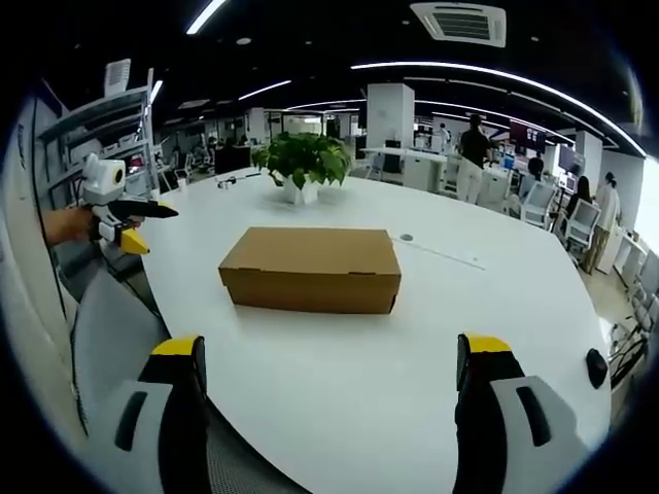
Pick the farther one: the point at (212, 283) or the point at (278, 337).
The point at (212, 283)
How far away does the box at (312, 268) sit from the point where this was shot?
12.9 in
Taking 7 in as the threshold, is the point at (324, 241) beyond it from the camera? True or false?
True
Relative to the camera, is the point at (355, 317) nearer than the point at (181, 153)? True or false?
True
